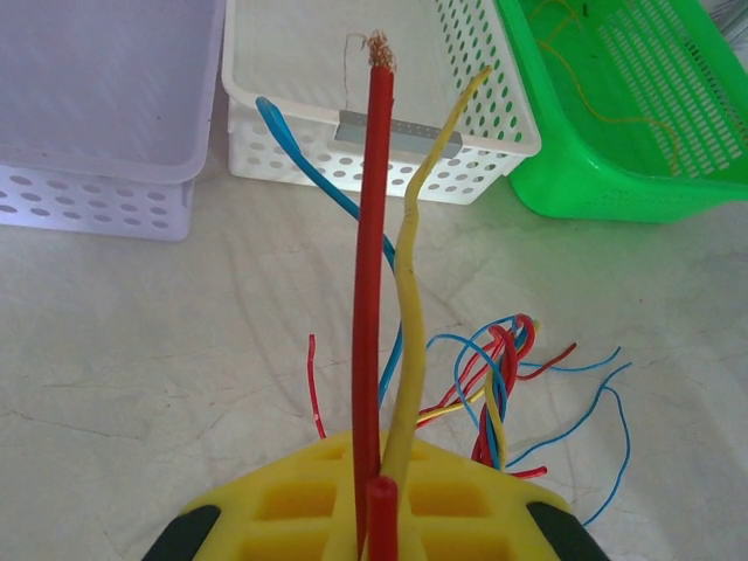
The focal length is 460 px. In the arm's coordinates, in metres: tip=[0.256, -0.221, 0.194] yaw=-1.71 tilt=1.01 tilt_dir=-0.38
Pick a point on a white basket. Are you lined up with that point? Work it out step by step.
White basket: pixel (284, 46)
Where the gripper would land, going straight down: (251, 505)
Error right in the picture ~ -0.013 m (measured parallel to the ground, though from here the point appears right of the landing spot)
Error up in the picture ~ 0.348 m
Picture right, in the arm's axes = (cos(yaw), sin(yaw)) = (cos(-1.71), sin(-1.71)) = (-0.139, -0.990)
Picture up, in the arm's axes = (-sin(yaw), cos(yaw)) = (0.990, -0.139)
Move = error right * picture right + error up * picture up = -0.013 * (-0.139, -0.990) + 0.348 * (0.990, -0.139) = (0.346, -0.036) m
New position = tip + move = (0.256, -0.221) + (0.346, -0.036) = (0.602, -0.257) m
Length of the move = sqrt(0.346**2 + (-0.036)**2) = 0.348 m
Lined up (within 0.02 m)? 0.348 >= 0.02, so no
